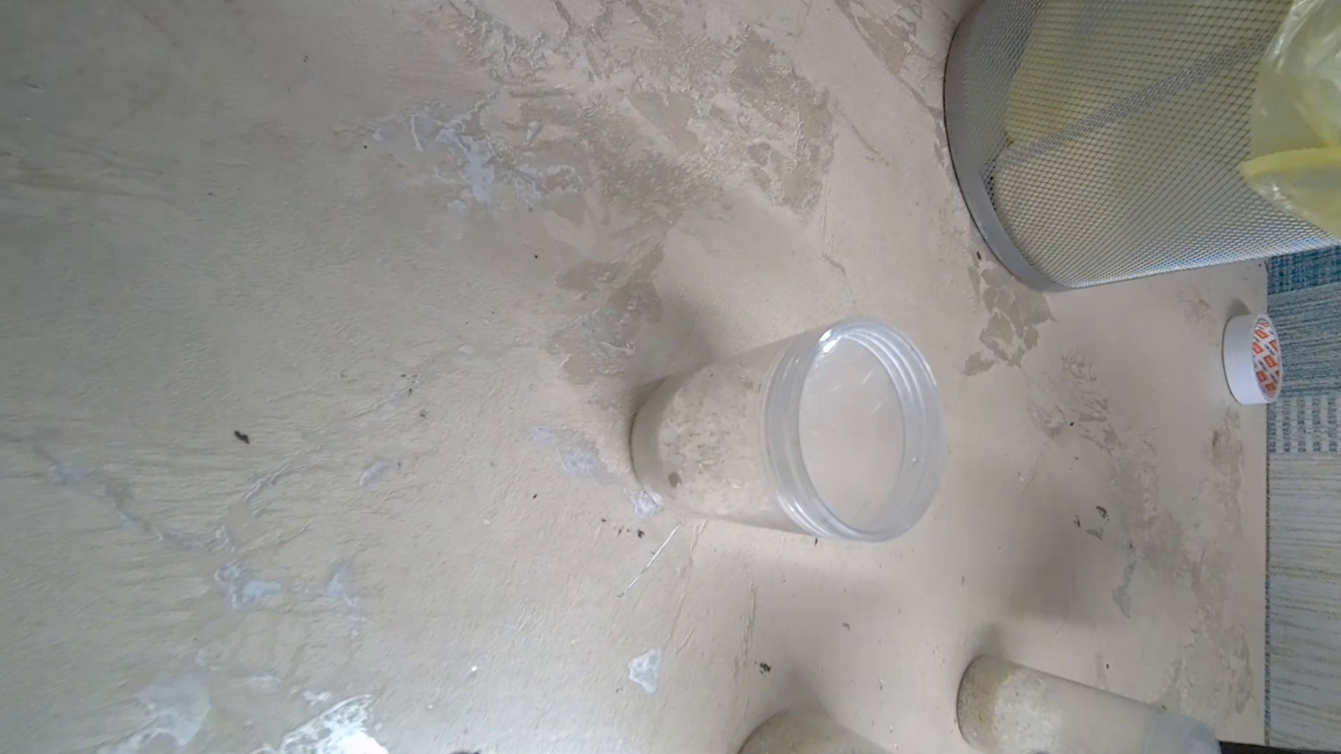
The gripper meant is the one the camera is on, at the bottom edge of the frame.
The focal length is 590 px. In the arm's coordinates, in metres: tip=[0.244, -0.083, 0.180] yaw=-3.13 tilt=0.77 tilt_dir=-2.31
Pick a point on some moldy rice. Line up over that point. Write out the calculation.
Moldy rice: at (719, 440)
Where the gripper would land: (526, 565)
Gap right in the image: about 0.044 m
Gap up in the image: about 0.045 m
Image right, in the arm's axes = (cos(yaw), sin(yaw)) = (cos(-3.13), sin(-3.13)) = (-1.000, -0.012)
Image up, in the arm's axes = (-sin(yaw), cos(yaw)) = (0.012, -1.000)
Move = gap right * image right + gap up * image up = 0.044 * (-1.000, -0.012) + 0.045 * (0.012, -1.000) = (-0.043, -0.046) m
Goal = tip + move = (0.244, -0.083) + (-0.043, -0.046) = (0.201, -0.129) m
Length of the move = sqrt((-0.043)^2 + (-0.046)^2) = 0.063 m
Already lined up (within 0.02 m)? 0.063 >= 0.02, so no
